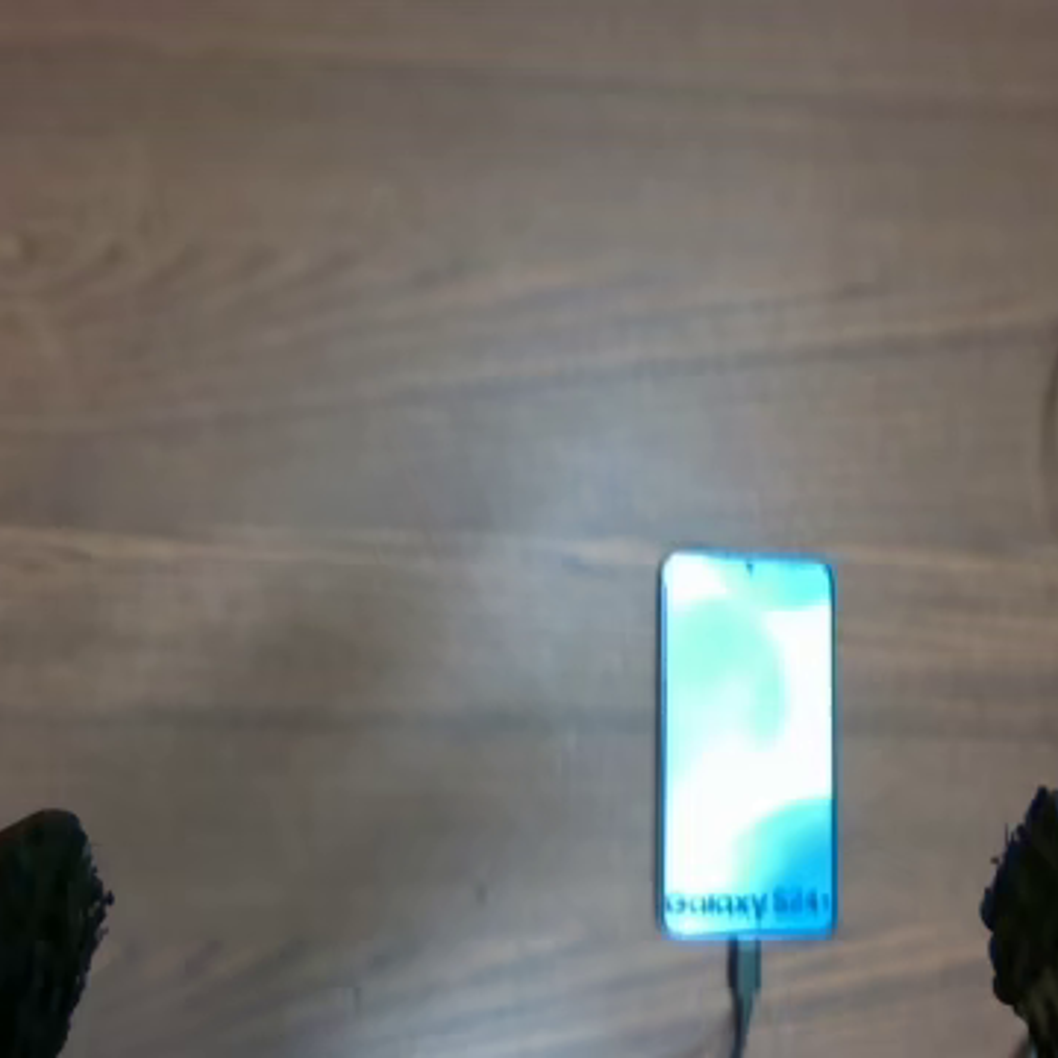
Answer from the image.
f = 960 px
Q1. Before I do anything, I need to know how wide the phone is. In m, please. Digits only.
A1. 0.075

